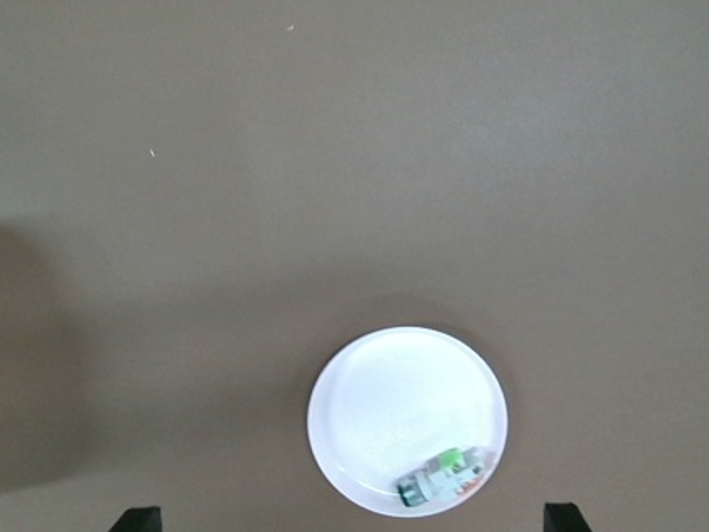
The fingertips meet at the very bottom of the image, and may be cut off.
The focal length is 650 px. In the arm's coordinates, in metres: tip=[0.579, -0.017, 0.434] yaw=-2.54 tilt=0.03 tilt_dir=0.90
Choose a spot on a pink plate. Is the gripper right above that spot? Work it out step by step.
Pink plate: pixel (377, 407)
Going straight down, the gripper lands at: (393, 288)
Gap right in the image ≈ -0.016 m
Gap up in the image ≈ -0.113 m
Image right, in the arm's axes = (cos(yaw), sin(yaw)) = (cos(-2.54), sin(-2.54)) = (-0.824, -0.566)
Image up, in the arm's axes = (-sin(yaw), cos(yaw)) = (0.566, -0.824)
Move = gap right × image right + gap up × image up = -0.016 × (-0.824, -0.566) + (-0.113) × (0.566, -0.824) = (-0.051, 0.102) m
New position = tip + move = (0.579, -0.017) + (-0.051, 0.102) = (0.528, 0.085) m
Length of the move = √((-0.051)² + 0.102²) = 0.114 m
Lined up (within 0.02 m)? 0.114 ≥ 0.02, so no
